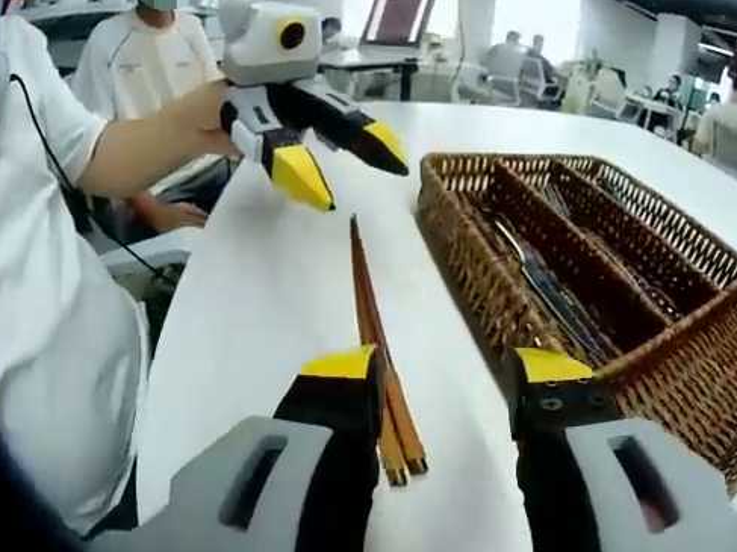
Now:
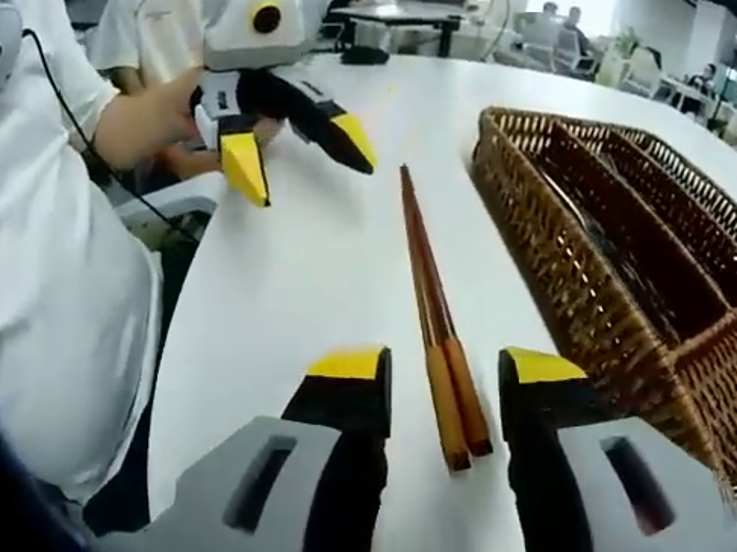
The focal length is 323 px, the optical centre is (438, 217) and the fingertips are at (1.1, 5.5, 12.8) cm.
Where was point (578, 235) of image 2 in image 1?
[499, 270]
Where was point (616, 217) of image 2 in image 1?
[555, 247]
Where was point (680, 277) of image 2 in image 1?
[617, 298]
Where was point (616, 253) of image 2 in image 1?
[556, 281]
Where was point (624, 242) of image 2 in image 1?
[565, 270]
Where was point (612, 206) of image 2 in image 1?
[551, 237]
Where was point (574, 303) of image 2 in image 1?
[505, 331]
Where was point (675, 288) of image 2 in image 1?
[614, 308]
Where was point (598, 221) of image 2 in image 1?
[539, 252]
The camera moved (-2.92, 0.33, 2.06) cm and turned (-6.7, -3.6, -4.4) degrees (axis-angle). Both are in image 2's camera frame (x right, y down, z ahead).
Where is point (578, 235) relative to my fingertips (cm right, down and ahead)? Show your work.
In image 1: (499, 270)
Lens distortion: too large to triangulate
Estimated depth ≈ 15.5 cm
Right of the camera ≈ 7.2 cm
Down from the camera ≈ 0.9 cm
From the fingertips = (right, down, depth) − fingertips = (7.2, 0.9, 15.5) − (1.1, 5.5, 12.8) = (6.1, -4.6, 2.7) cm
Between the fingers? no
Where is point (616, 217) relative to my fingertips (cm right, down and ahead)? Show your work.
In image 1: (555, 247)
Lens distortion: too large to triangulate
Estimated depth ≈ 22.3 cm
Right of the camera ≈ 13.8 cm
Down from the camera ≈ 0.0 cm
From the fingertips = (right, down, depth) − fingertips = (13.8, 0.0, 22.3) − (1.1, 5.5, 12.8) = (12.7, -5.5, 9.5) cm
Between the fingers? no
